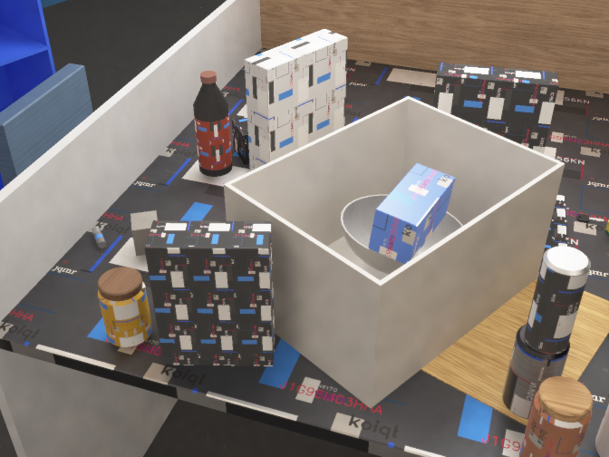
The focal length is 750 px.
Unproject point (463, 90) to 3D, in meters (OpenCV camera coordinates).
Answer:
(0.270, -0.235, 1.279)

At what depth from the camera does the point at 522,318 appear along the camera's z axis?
3.814 ft

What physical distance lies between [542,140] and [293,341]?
0.57 m

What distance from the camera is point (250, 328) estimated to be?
1.04 meters

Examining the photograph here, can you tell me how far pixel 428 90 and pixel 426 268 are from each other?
3.080 feet

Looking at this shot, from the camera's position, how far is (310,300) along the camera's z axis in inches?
40.18

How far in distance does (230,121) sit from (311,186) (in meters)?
0.54

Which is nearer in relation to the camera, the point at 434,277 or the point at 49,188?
the point at 434,277

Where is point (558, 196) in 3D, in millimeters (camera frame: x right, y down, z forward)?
(460, -58, 1370)

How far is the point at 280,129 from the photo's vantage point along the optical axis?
127.0cm

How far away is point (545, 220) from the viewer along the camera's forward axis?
45.41 inches

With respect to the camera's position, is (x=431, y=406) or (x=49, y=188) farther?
(x=49, y=188)

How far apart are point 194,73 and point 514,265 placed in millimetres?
848

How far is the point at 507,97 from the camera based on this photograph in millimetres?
1270

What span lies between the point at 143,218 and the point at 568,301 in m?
0.72

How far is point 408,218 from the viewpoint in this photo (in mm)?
1002

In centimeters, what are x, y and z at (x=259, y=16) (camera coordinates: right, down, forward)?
(-11.7, -55.1, 195.0)

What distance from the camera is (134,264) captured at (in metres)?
1.27

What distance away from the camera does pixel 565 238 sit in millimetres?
1267

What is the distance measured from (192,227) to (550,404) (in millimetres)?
493
